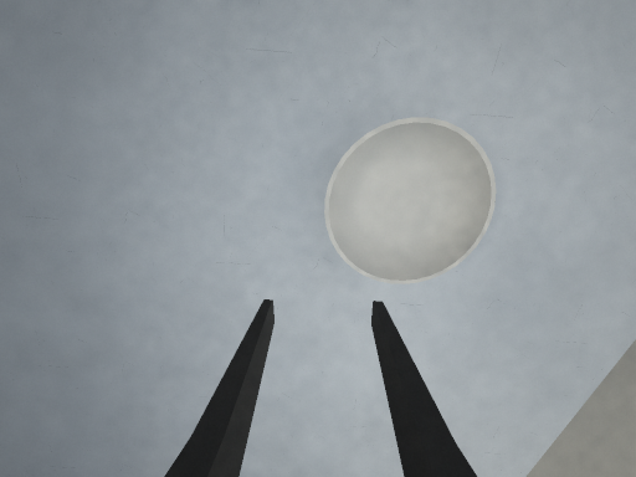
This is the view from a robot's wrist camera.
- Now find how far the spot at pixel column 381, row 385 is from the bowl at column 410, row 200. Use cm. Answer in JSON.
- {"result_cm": 19.0}
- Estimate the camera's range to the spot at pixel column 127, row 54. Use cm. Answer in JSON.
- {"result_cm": 18.1}
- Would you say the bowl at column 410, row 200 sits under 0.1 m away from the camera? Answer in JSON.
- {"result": false}
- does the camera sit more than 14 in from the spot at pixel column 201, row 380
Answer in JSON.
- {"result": false}
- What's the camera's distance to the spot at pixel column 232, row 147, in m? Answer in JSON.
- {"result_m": 0.200}
